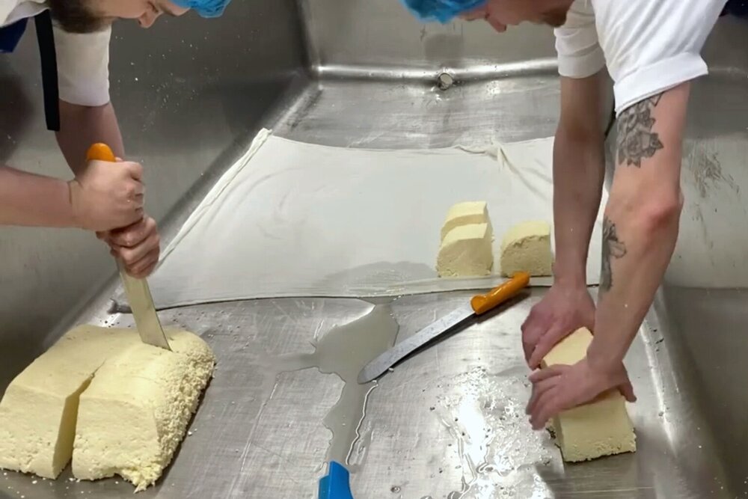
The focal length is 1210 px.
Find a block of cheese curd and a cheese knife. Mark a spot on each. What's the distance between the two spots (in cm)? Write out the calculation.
Block of cheese curd: pixel (140, 410), depth: about 156.0 cm
Cheese knife: pixel (135, 284), depth: about 167.2 cm
Gap in the image plane: about 16.1 cm
Depth gap = 167.2 - 156.0 = 11.2 cm
Total distance = sqrt(gap in the image plane^2 + depth gap^2) = sqrt(16.1^2 + 11.2^2) = 19.6 cm
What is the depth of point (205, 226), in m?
2.11
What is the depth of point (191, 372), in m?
1.68
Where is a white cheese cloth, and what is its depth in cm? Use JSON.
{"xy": [348, 220], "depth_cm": 209.3}
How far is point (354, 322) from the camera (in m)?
1.84
